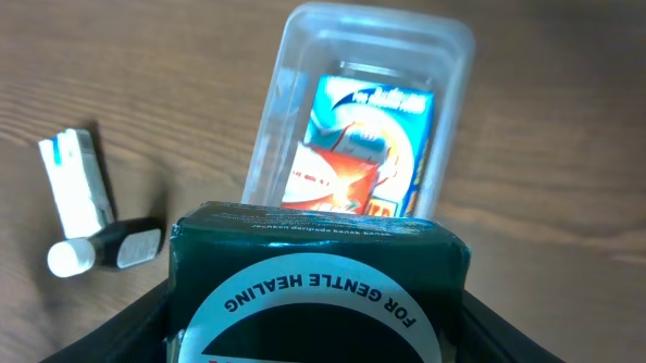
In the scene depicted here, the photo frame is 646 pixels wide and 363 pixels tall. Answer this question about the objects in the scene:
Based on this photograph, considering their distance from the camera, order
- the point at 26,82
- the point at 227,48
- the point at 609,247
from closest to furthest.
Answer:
the point at 609,247 < the point at 227,48 < the point at 26,82

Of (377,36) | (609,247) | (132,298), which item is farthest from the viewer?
(132,298)

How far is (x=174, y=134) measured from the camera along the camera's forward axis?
15.41 inches

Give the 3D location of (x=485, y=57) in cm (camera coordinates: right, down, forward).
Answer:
(14.3, -11.0, 31.2)

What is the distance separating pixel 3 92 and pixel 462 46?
22.52 inches

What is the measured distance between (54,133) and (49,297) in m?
0.210

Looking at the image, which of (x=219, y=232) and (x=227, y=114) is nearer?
(x=219, y=232)

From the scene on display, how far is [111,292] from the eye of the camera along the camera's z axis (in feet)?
1.358

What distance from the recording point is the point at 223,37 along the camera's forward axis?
37.5 centimetres

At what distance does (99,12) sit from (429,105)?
1.341ft

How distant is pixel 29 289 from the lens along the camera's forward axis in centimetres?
44.6

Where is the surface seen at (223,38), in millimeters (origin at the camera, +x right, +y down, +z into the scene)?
(-108, -155, 375)

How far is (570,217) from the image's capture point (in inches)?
11.74

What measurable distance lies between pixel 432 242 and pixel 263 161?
203mm

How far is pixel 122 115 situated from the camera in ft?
1.342

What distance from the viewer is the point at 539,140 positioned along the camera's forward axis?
30.3cm

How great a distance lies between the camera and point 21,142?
45.0cm

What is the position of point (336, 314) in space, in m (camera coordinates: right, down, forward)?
(0.003, 0.027, 0.071)

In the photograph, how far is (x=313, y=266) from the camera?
0.228 feet

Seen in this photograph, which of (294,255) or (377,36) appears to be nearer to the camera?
(294,255)

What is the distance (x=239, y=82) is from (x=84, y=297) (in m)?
0.327

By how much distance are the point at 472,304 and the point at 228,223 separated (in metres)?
0.056

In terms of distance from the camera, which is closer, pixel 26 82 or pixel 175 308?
pixel 175 308
